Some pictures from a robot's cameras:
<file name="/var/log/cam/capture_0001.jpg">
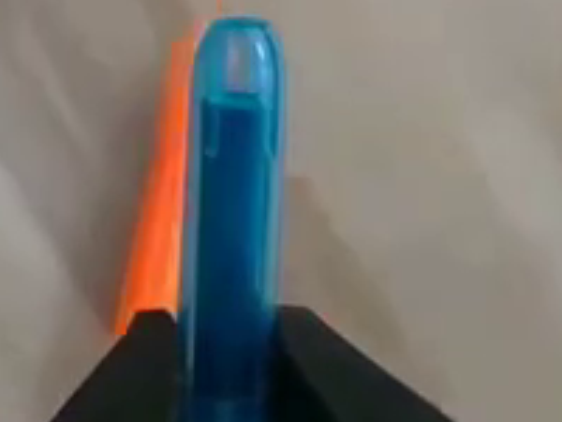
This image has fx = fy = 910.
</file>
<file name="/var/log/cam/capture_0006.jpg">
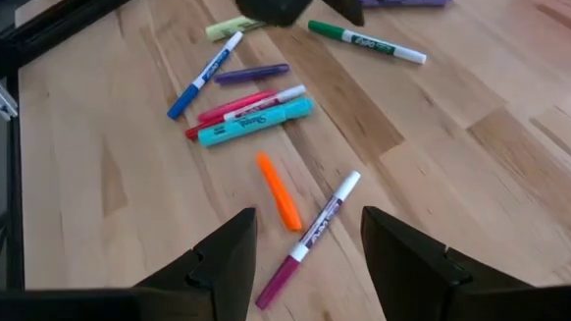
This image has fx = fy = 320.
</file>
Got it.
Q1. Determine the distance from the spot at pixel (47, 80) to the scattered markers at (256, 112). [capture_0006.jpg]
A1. roughly 0.376 m

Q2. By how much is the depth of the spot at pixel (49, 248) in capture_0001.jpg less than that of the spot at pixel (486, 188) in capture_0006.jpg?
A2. 0.045 m

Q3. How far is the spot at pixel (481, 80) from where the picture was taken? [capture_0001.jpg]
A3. roughly 0.217 m

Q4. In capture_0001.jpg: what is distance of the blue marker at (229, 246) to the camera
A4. roughly 0.097 m

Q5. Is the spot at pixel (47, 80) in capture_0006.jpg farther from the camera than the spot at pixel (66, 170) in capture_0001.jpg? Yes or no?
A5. yes

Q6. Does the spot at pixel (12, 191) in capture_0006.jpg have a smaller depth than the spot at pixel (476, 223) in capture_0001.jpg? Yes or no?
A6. no

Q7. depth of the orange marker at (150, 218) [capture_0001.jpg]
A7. roughly 0.200 m

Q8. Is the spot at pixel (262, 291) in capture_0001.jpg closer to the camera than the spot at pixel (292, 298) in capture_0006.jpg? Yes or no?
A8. yes

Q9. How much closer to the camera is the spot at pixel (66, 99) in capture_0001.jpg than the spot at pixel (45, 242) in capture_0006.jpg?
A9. 0.138 m

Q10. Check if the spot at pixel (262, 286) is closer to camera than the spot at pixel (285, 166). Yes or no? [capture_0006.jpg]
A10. yes

